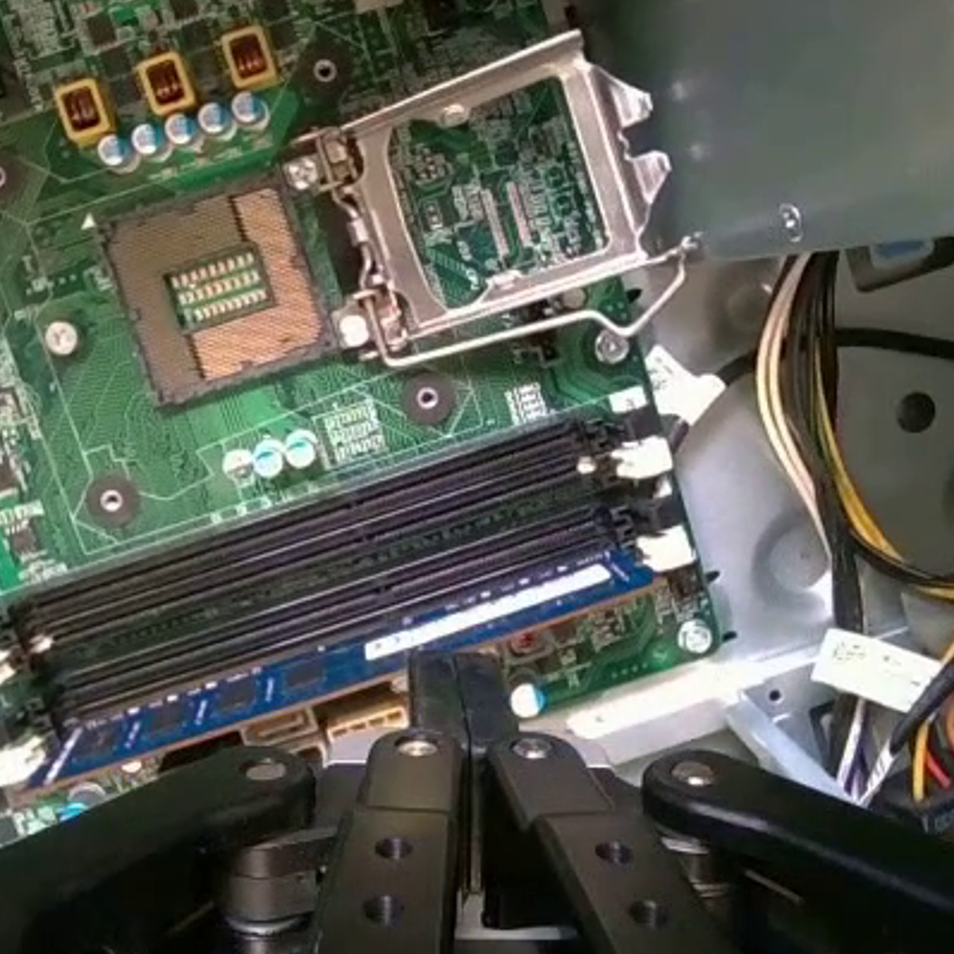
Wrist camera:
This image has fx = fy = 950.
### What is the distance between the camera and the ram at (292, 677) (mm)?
Around 199 mm.

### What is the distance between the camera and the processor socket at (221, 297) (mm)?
Around 208 mm.

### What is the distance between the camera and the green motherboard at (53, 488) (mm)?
Around 212 mm.

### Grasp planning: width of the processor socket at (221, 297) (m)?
That'd be about 0.040 m.

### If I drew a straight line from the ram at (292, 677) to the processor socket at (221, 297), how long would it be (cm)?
I get 8.3 cm.

